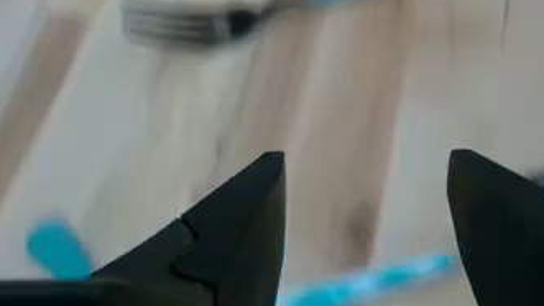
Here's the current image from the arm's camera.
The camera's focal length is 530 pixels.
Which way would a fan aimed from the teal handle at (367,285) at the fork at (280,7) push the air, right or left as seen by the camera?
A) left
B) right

A

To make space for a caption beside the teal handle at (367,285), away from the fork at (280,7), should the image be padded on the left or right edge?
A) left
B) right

B

